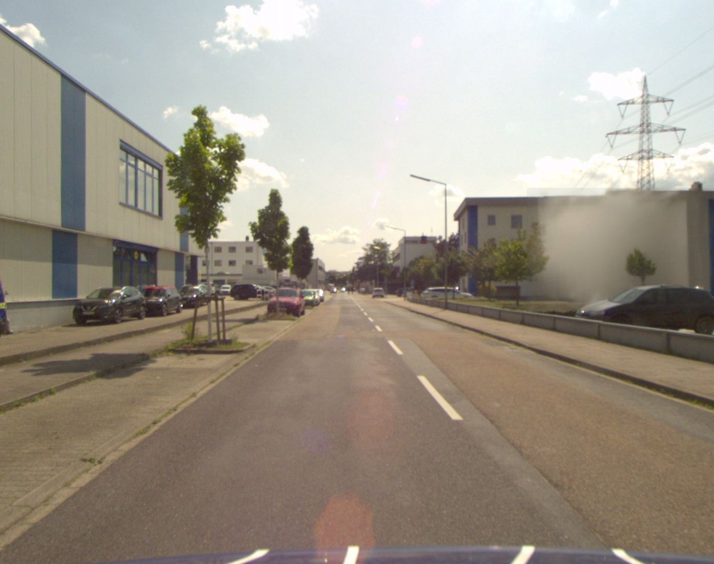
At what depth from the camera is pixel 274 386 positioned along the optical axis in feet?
28.9

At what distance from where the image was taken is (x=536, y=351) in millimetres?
13055

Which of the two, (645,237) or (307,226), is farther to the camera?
(645,237)

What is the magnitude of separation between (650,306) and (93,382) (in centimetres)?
1475

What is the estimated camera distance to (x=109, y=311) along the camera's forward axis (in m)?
21.8

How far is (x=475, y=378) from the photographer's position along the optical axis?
30.5 feet

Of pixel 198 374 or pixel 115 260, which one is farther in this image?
pixel 115 260

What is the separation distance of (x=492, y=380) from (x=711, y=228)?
6640 cm

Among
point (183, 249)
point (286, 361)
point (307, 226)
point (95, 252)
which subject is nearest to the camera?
point (286, 361)

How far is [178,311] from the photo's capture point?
30.3m

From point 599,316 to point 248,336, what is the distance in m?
11.3

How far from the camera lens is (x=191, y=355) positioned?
12328 millimetres

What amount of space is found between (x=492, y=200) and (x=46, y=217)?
5397 centimetres

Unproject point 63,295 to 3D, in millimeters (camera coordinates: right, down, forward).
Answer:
(-12573, 577, 22115)

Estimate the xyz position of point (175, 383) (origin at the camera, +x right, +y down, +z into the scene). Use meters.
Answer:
(-3.25, 1.83, 9.25)

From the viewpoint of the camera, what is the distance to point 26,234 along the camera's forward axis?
19.7 m

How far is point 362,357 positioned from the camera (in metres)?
12.1

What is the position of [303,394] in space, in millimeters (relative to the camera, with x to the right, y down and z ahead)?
(-834, 1762, 8039)

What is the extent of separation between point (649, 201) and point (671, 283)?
10.7m

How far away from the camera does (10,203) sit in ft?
59.9

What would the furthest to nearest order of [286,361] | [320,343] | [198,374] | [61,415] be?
[320,343]
[286,361]
[198,374]
[61,415]

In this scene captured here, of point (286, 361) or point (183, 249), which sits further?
point (183, 249)

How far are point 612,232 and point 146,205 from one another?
5586cm
